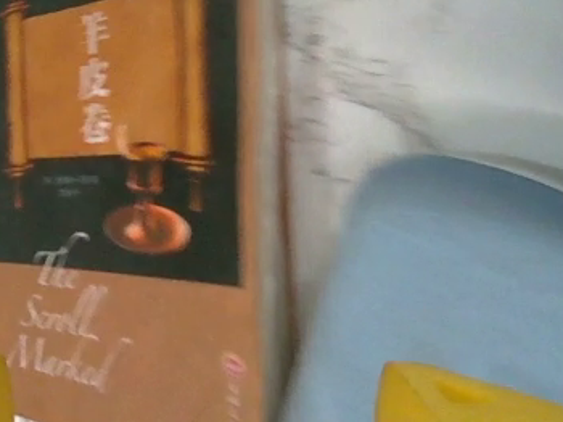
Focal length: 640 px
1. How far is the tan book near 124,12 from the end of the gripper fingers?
0.162 metres.
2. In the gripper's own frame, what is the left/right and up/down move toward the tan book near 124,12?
0.026 metres left; 0.021 metres up.
